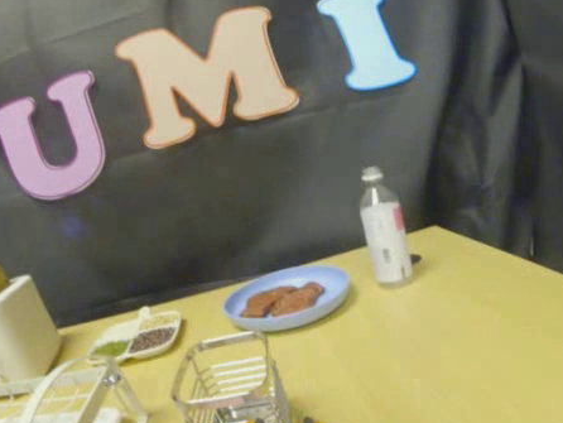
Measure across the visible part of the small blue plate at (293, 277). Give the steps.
Real span ≈ 21.1 cm
Edges: (226, 314), (350, 283)
Apparent span = √((350 − 226)² + (314 − 283)²) = 128 px
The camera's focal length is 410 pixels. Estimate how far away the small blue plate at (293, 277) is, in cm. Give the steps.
Distance from the camera = focal length × real span ÷ apparent span = 410 × 21.1 ÷ 128 = 67.6 cm
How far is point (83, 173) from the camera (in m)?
0.86
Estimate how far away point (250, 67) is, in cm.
83.2
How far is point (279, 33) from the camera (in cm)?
81.4
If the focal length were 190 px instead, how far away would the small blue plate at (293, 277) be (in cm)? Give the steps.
Distance from the camera = focal length × real span ÷ apparent span = 190 × 21.1 ÷ 128 = 31.3 cm
